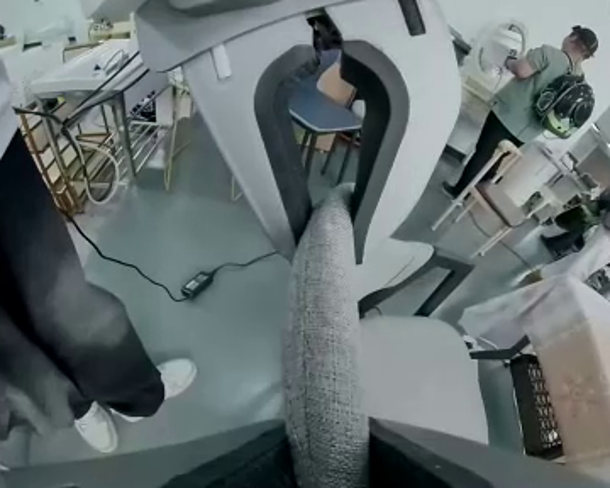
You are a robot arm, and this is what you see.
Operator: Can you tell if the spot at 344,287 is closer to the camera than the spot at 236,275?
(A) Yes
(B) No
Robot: A
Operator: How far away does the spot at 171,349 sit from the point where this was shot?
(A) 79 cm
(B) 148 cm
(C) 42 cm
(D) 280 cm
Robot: A
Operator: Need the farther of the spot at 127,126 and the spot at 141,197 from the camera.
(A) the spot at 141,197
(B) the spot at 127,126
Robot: A
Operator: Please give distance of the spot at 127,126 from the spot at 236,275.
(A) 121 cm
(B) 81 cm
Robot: B
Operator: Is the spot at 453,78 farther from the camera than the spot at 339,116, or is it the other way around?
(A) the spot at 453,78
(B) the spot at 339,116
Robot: B
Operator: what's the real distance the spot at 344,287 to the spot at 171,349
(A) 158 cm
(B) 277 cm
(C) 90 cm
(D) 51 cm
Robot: C
